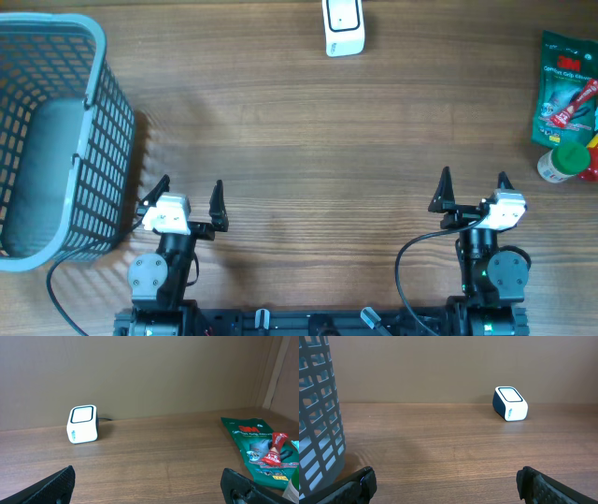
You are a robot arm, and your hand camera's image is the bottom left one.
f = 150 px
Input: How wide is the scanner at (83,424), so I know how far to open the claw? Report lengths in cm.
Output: I'd say 9.5 cm.
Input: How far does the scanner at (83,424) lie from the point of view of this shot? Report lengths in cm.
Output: 48.2 cm.
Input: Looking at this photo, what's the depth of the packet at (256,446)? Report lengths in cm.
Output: Maybe 39.8 cm.
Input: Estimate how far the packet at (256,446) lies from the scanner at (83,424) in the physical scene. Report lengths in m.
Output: Approximately 0.503 m.
